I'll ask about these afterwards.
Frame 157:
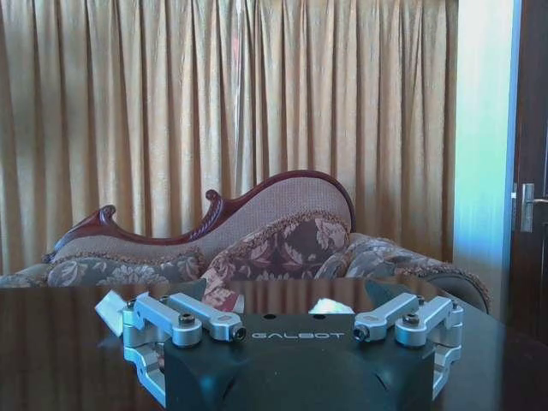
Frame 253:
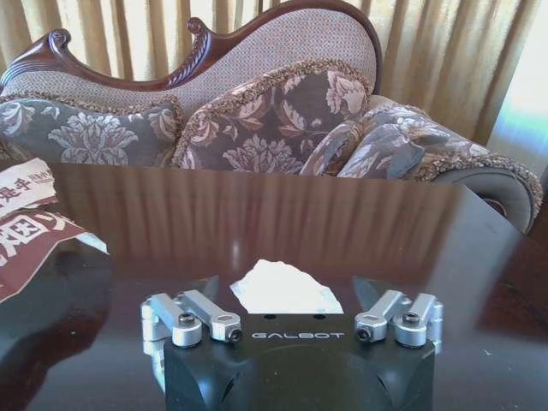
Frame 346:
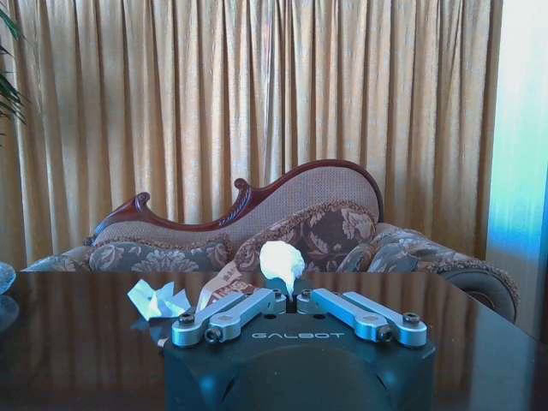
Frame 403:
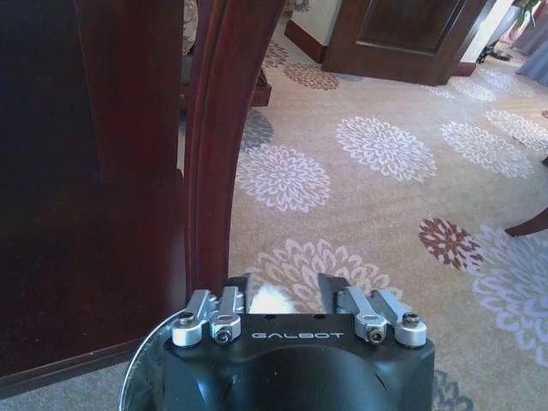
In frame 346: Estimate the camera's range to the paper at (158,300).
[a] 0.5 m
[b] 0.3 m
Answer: [a]
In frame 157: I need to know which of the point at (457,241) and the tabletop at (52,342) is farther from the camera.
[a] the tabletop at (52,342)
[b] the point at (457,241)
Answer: [b]
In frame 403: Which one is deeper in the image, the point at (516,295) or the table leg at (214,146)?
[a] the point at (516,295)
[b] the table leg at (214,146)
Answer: [a]
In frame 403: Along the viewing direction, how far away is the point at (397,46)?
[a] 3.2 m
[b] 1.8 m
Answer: [b]
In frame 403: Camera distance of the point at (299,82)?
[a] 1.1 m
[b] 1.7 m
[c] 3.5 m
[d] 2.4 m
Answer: [b]
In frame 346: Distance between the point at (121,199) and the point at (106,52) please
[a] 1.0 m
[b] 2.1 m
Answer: [a]
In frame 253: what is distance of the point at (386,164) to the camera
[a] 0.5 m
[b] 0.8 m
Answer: [b]
